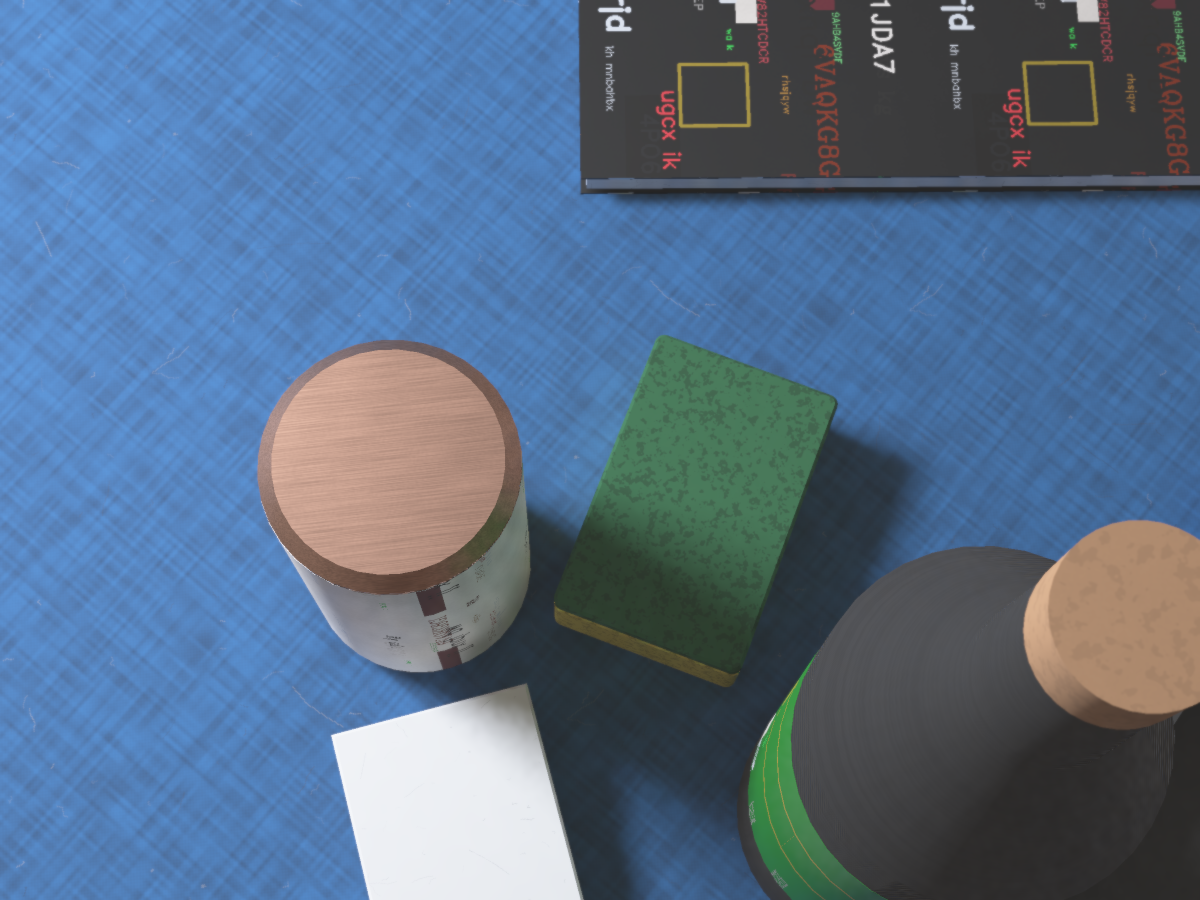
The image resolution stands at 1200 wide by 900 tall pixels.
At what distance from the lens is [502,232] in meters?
0.643

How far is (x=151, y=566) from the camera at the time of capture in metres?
0.611

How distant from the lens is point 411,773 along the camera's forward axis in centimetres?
57.0

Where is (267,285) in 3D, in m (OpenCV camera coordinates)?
(-0.106, -0.052, 0.637)

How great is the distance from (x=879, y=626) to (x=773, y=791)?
10.0 centimetres

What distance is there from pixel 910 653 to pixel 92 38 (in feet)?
1.303

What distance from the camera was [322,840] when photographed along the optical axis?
589 millimetres

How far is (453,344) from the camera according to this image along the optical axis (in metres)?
0.633

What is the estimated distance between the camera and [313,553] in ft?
1.604

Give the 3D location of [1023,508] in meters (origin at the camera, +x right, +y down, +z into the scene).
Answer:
(0.132, 0.018, 0.621)

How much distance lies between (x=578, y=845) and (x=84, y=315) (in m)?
0.228

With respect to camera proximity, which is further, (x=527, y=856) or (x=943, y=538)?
(x=943, y=538)

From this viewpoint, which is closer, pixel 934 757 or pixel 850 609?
pixel 934 757

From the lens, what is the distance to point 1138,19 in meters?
0.654

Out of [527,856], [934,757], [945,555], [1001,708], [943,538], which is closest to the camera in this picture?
[1001,708]

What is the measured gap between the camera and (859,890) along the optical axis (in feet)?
1.482

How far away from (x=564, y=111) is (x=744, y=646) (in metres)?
0.193
